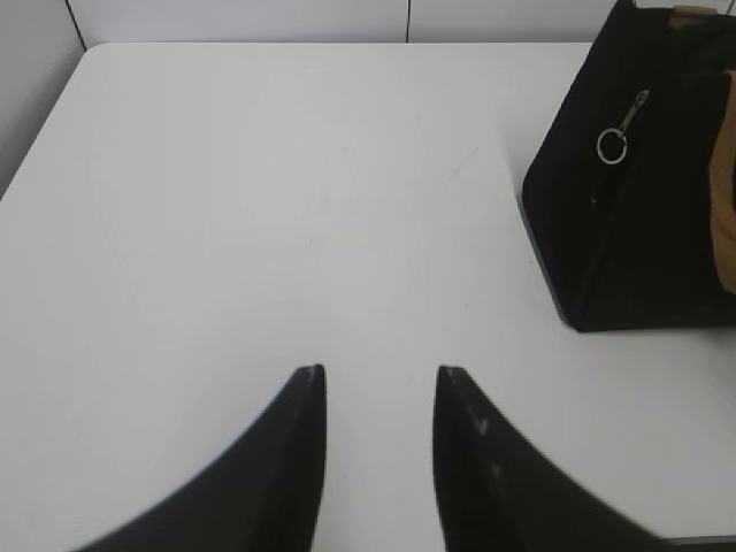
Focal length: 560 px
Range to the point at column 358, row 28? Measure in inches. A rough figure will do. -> 24 in
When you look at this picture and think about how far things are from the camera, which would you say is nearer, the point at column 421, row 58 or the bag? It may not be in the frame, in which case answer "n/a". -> The bag
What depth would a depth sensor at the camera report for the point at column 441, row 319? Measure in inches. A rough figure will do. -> 15 in
